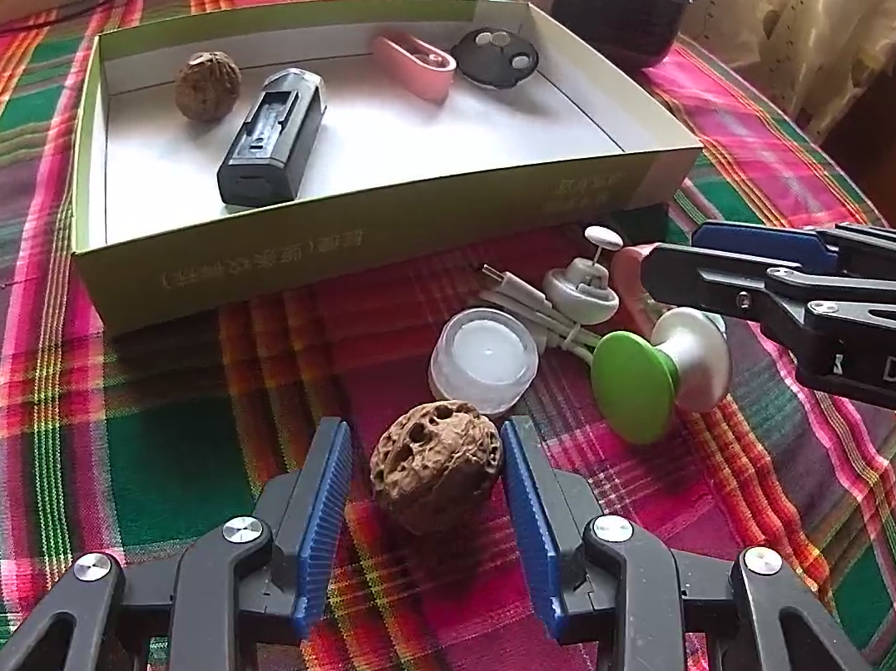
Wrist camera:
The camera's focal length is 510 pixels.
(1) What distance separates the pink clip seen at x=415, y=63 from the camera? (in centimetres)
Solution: 22.5
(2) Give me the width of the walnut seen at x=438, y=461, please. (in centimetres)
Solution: 3.0
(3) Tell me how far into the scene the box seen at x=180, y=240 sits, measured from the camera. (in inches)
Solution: 4.6
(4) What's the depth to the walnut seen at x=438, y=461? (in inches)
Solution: 4.1
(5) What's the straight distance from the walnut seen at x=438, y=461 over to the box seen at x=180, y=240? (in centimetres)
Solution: 8.1
